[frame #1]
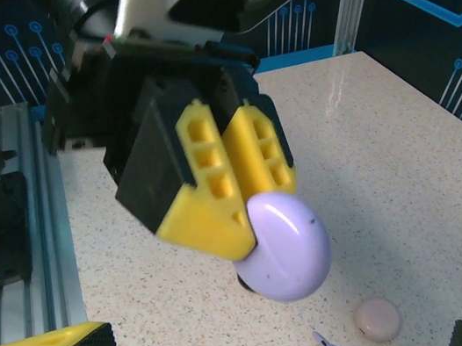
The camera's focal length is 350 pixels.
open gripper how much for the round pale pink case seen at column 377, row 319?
5.2 cm

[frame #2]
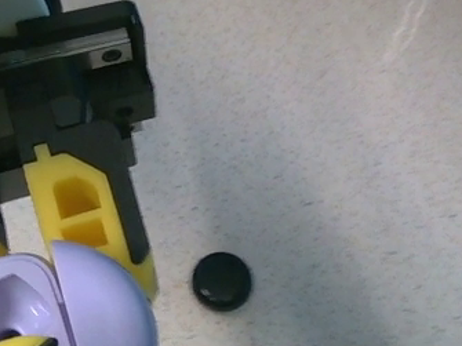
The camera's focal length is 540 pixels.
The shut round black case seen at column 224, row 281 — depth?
41.6 cm

